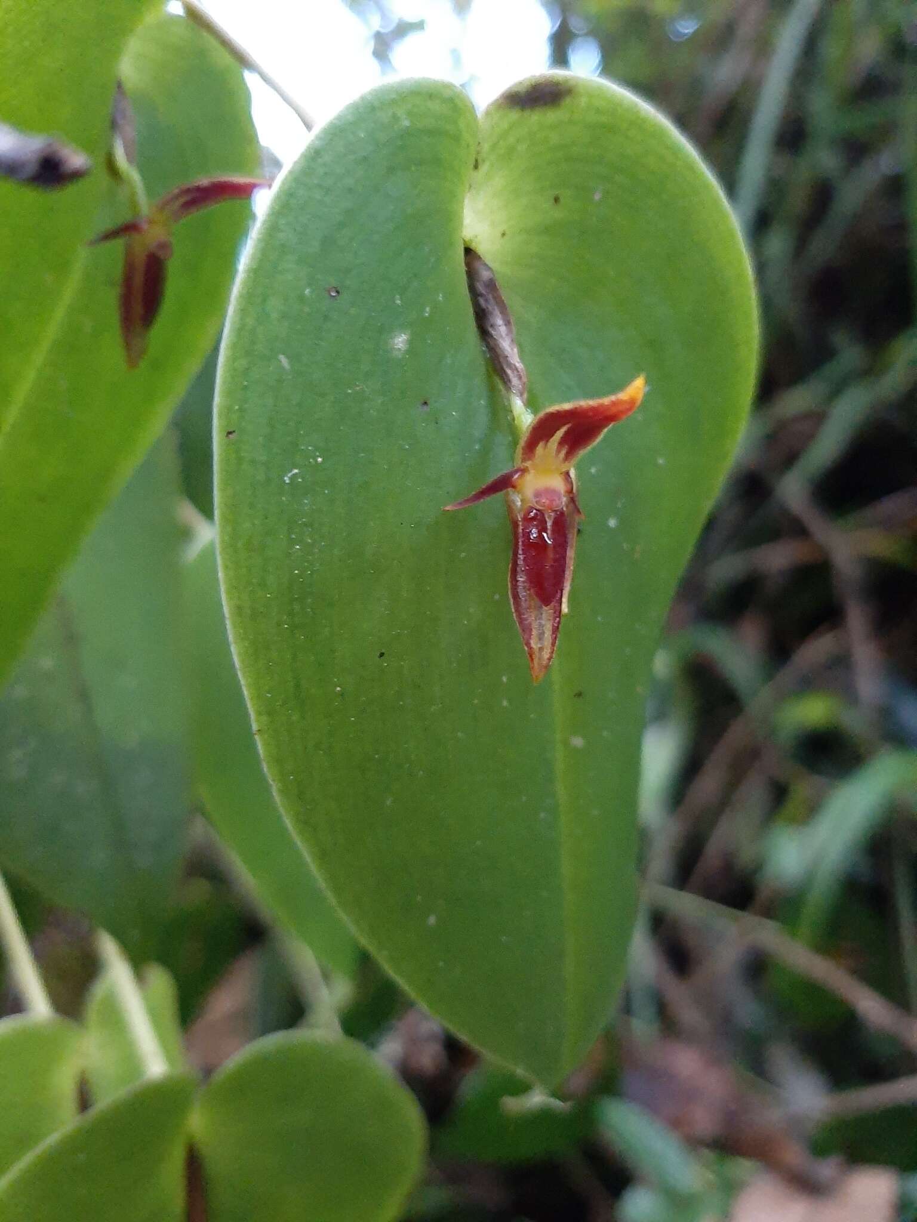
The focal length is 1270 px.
Roughly how far is the large green leaf @ [421, 588] from the red sepal @ [577, 424] in the actual scene?

Approximately 1.9 cm.

Roughly how far is pixel [220, 684] from the pointed petal @ [141, 293] in the actual scene?

Approximately 5.8 cm.

Roughly how far is pixel [199, 576] from pixel [178, 442] in the actual scene?

Approximately 1.9 cm.

What depth would a depth sensor at the camera report for the pointed petal @ [141, 293]?

13.3 cm from the camera.

How do pixel [199, 576] and the red sepal @ [577, 424] compare, which is closer to the camera?

The red sepal @ [577, 424], it seems.

Say which is more distant from the camera: pixel [68, 454] or the large green leaf @ [421, 588].

Pixel [68, 454], it's more distant.

